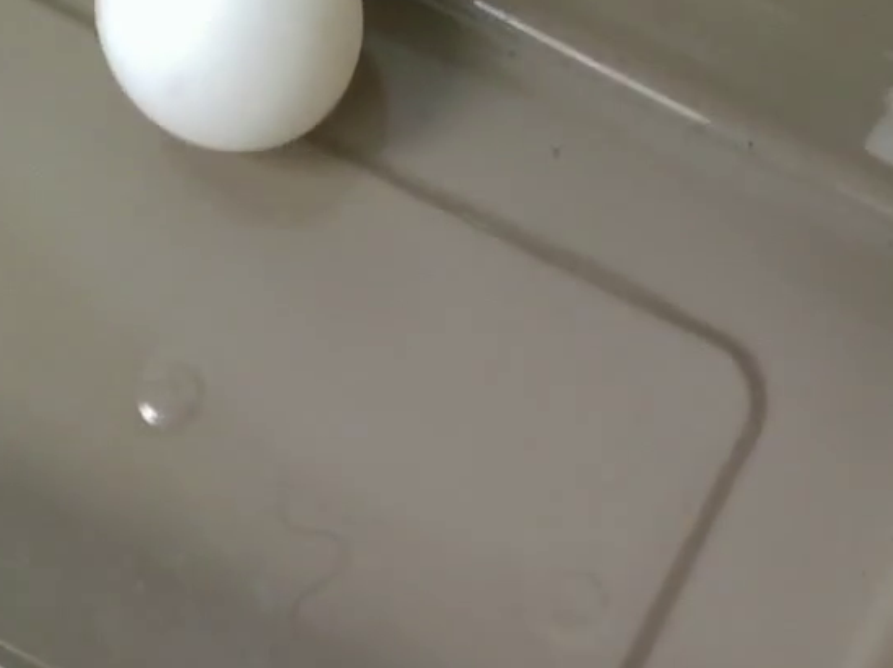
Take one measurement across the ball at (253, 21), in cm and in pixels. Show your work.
True span ≈ 3.9 cm
Edge pixels: (95, 21), (361, 21)
Span in the image = 361 − 95 = 266 px
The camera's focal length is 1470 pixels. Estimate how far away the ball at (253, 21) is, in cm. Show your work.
Depth = focal length × true span ÷ span in the image = 1470 × 3.9 ÷ 266 = 21.6 cm
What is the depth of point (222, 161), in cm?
24.2
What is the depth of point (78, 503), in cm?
23.1
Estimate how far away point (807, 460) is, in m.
0.227
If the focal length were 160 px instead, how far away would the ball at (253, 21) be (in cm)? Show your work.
Depth = focal length × true span ÷ span in the image = 160 × 3.9 ÷ 266 = 2.3 cm
